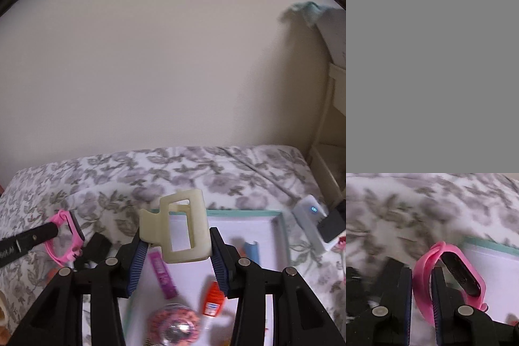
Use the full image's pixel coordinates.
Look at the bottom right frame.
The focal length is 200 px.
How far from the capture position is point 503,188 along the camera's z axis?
1.307 ft

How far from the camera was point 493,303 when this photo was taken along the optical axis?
29.0 cm

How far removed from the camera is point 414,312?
254 mm

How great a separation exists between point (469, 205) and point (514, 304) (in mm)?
191

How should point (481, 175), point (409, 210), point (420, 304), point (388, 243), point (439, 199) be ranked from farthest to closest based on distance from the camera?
point (481, 175)
point (439, 199)
point (409, 210)
point (388, 243)
point (420, 304)

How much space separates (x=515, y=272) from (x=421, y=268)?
0.821ft

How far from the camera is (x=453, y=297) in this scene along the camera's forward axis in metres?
0.093

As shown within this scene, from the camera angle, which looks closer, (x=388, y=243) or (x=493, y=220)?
(x=388, y=243)

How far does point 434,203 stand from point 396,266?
0.476 feet

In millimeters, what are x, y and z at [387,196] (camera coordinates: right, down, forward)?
(-70, -99, 296)

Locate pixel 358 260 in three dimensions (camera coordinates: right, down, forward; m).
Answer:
(-0.098, 0.004, 0.251)

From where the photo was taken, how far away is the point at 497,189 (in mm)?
389

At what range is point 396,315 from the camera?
8.0 centimetres

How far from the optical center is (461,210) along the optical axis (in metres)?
0.334

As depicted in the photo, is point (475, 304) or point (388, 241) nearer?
point (475, 304)

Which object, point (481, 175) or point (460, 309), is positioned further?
point (481, 175)

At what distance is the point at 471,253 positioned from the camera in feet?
1.007

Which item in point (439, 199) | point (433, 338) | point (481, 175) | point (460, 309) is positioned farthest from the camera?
point (481, 175)

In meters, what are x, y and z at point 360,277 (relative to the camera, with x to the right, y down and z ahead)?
(-0.084, 0.023, 0.224)

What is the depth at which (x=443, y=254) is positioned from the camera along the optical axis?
0.466 feet

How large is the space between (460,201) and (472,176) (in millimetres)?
81

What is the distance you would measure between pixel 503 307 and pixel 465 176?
25.7 cm

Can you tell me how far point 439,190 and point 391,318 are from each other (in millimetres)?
296
